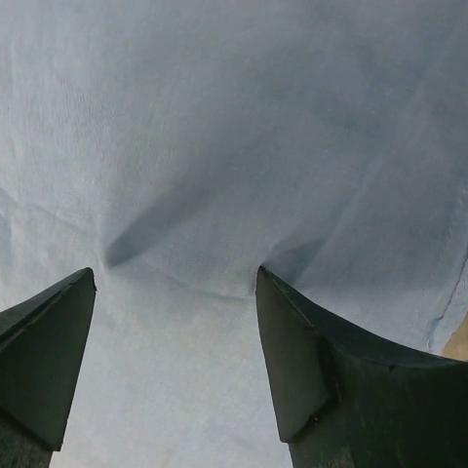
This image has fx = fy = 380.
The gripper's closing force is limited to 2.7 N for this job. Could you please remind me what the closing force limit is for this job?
The closing force limit for this job is 2.7 N.
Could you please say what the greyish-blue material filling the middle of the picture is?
It is a piece of cloth with some creases in it.
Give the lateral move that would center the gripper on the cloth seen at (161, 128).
Left by 0.4 cm.
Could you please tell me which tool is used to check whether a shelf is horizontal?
A spirit level.
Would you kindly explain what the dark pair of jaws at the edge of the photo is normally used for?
They are normally used for gripping and picking up objects.
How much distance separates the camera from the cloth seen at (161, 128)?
Roughly 12.9 cm.
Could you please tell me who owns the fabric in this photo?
Sorry, the photo can't tell me.
